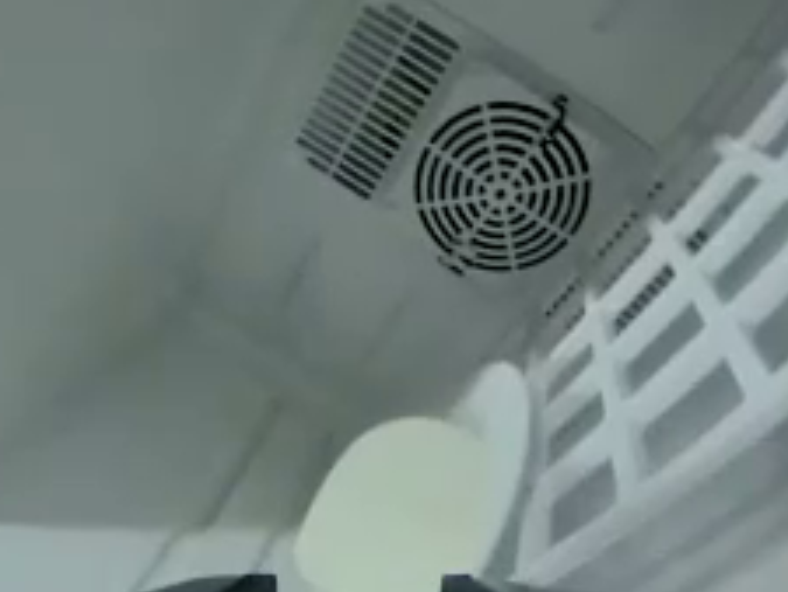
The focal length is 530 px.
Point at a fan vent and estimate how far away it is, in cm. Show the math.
Position in the image: (499, 169)
Opposite edges: (415, 185), (590, 185)
Apparent span = 590 - 415 = 175 px
Physical span ≈ 7.7 cm
Distance from the camera = focal length * physical span / apparent span = 530 * 7.7 / 175 = 23.3 cm
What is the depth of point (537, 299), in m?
0.244
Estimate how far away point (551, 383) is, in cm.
17.6
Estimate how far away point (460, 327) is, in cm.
27.1
